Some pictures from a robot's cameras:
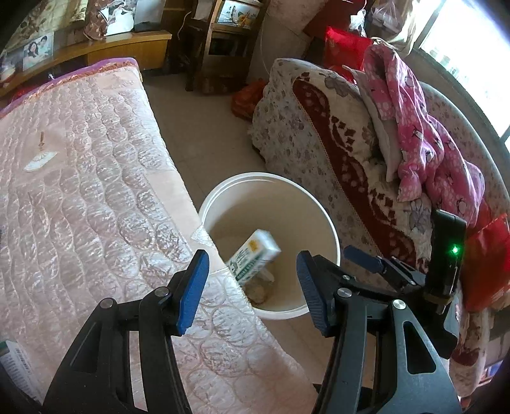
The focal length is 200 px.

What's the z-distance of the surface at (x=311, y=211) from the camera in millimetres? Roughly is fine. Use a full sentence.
The surface at (x=311, y=211) has a depth from the camera of 400 mm.
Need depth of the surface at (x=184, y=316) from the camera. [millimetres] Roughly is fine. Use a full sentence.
The surface at (x=184, y=316) appears at a camera distance of 67 mm.
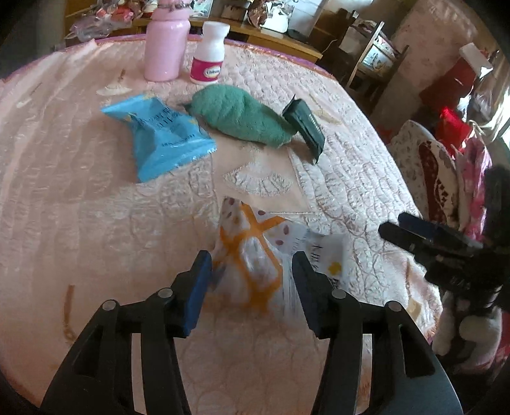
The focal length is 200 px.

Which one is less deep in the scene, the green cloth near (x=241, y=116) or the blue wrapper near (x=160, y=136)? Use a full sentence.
Of the two, the green cloth near (x=241, y=116) and the blue wrapper near (x=160, y=136), the one nearest the camera is the blue wrapper.
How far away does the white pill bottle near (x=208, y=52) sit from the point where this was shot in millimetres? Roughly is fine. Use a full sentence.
The distance from the camera to the white pill bottle near (x=208, y=52) is 226 mm.
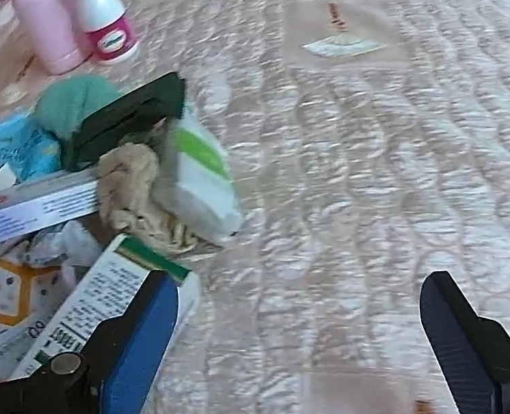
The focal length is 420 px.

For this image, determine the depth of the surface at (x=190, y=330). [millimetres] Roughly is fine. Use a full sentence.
The distance from the camera to the surface at (x=190, y=330) comes out to 216 mm.
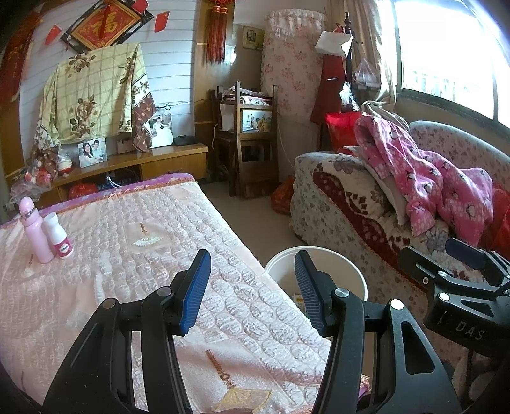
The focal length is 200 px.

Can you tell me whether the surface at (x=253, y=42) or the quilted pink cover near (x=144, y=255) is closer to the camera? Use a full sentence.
Measured from the camera, the closer of the surface at (x=253, y=42) and the quilted pink cover near (x=144, y=255) is the quilted pink cover near (x=144, y=255).
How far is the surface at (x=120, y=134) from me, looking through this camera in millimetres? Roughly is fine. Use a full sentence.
Along the camera's viewing axis, the surface at (x=120, y=134) is 1336 mm out.
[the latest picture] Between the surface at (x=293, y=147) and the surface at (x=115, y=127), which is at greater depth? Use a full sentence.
Of the surface at (x=293, y=147) and the surface at (x=115, y=127), the one with the larger depth is the surface at (x=293, y=147).
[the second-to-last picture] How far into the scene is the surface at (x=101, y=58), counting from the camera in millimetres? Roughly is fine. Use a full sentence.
The estimated depth of the surface at (x=101, y=58) from the camera is 405 mm.
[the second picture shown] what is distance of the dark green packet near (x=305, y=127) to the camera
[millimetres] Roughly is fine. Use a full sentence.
Along the camera's viewing axis, the dark green packet near (x=305, y=127) is 216 mm out.
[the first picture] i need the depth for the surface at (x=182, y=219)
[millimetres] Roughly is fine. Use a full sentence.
Along the camera's viewing axis, the surface at (x=182, y=219) is 188 mm out.
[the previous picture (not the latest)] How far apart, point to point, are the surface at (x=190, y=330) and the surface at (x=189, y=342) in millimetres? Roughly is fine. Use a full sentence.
The surface at (x=189, y=342) lies at a distance from the surface at (x=190, y=330) of about 7 mm.
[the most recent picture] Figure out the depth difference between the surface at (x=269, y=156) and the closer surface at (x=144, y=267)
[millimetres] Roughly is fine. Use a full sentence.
The depth of the surface at (x=269, y=156) minus the depth of the surface at (x=144, y=267) comes out to 1369 mm.
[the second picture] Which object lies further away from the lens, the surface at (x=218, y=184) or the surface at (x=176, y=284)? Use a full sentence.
Of the two, the surface at (x=218, y=184) and the surface at (x=176, y=284), the farther is the surface at (x=218, y=184).
